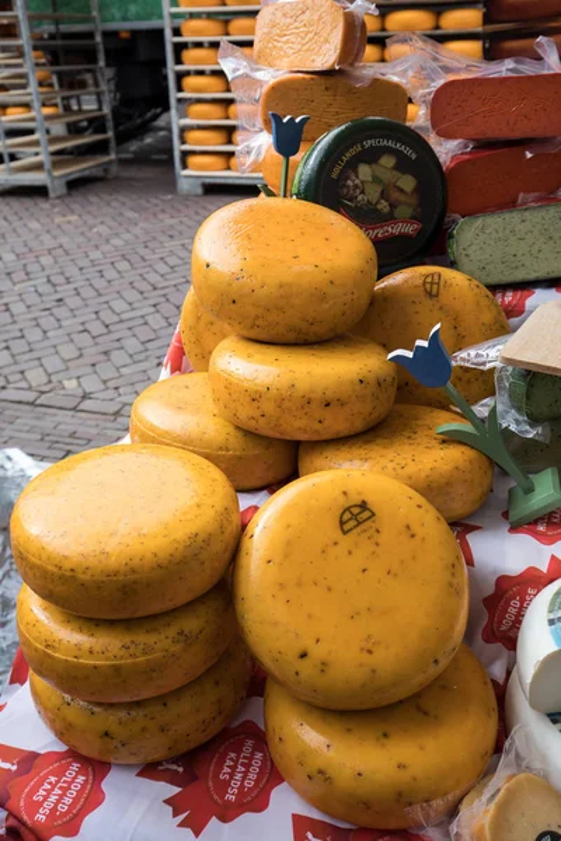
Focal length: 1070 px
Query: What is the longest measurement of the stack of cheese wheels seen at x=129, y=602?
a: 147 mm
b: 223 mm
c: 340 mm
d: 518 mm
Result: c: 340 mm
Query: How about the stack of cheese wheels seen at x=129, y=602, does it exceed 100 mm across?
a: Yes
b: No
Result: a: Yes
